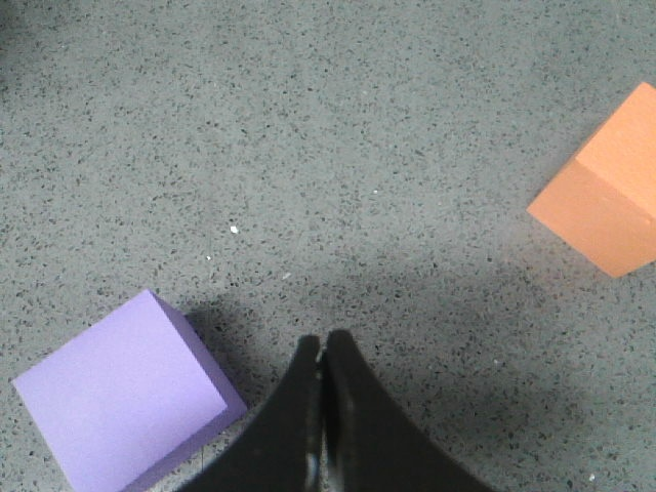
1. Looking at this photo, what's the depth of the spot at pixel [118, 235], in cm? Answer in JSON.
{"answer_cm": 28.0}
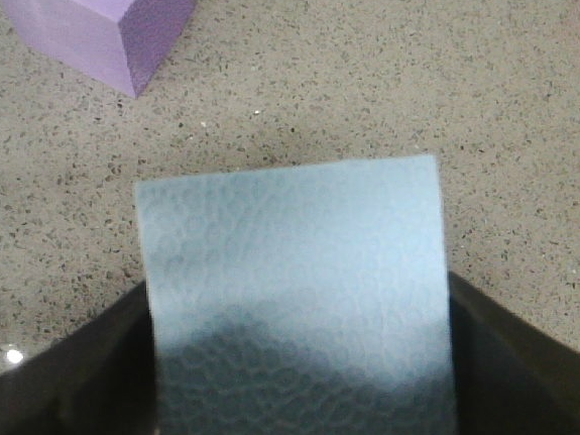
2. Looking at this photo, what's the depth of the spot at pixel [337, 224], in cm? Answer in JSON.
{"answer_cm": 9.2}
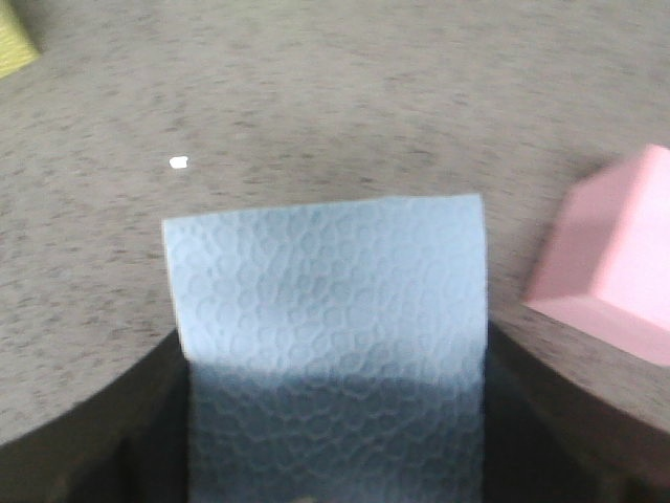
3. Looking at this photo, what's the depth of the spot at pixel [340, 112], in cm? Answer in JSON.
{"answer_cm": 24.5}
